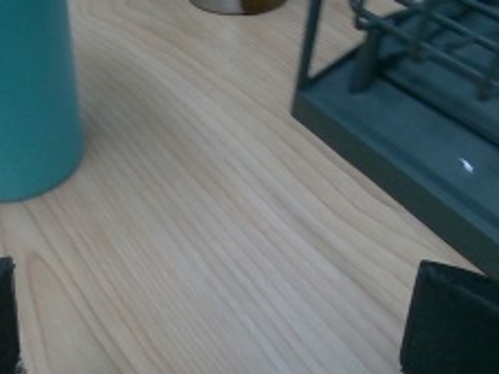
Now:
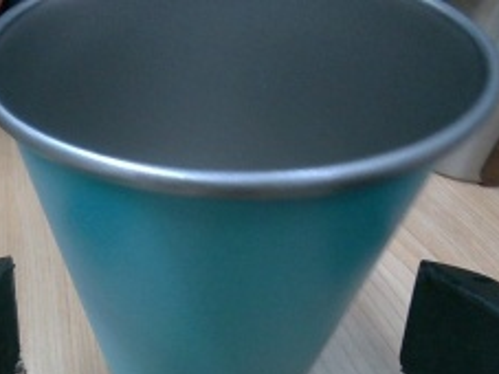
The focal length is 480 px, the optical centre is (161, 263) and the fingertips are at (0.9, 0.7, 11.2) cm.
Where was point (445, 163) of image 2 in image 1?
[217, 3]
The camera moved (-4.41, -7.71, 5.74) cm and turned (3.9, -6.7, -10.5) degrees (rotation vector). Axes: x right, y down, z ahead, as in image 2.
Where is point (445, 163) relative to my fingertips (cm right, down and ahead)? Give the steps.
In image 1: (217, 3)
Lens distortion: small
Corrected for the turn = (217, 3) rotated by (-3.9, 6.7, 10.5) degrees = (315, 57)
Shift in x = 315 - 445 = -130 px
Pixels from centre = 315 - 161 = 154 px
Depth = (focal length · move right - pixels from centre · move ahead) / shift = (480 · (-4.41) - 154 · 5.74) / (-130) = (-2116.8 - 883.96) / (-130) = -3000.76 / (-130) = 23.1 cm
Right of the camera = (x - centre x) · depth / focal length = (445 - 161) · 23.1 / 480 = 13.7 cm
Down from the camera = (y - centre y) · depth / focal length = (163 - 263) · 23.1 / 480 = -4.8 cm
Offset = (right, down, depth) - fingertips = (13.7, -4.8, 23.1) - (0.9, 0.7, 11.2) = (12.8, -5.5, 11.9) cm
Between the fingers? no
